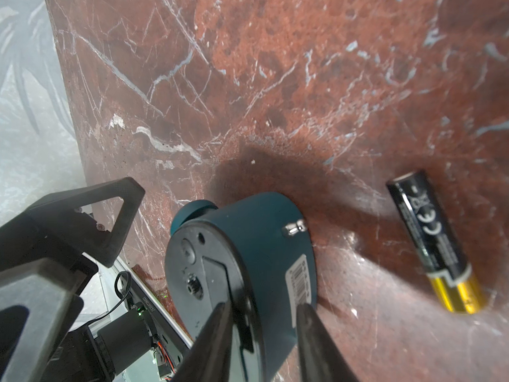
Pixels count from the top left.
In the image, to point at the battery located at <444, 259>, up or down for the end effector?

up

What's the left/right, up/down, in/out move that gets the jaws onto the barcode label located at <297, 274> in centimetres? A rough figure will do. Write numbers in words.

two centimetres to the right / zero centimetres up / two centimetres forward

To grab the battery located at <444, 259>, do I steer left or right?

right

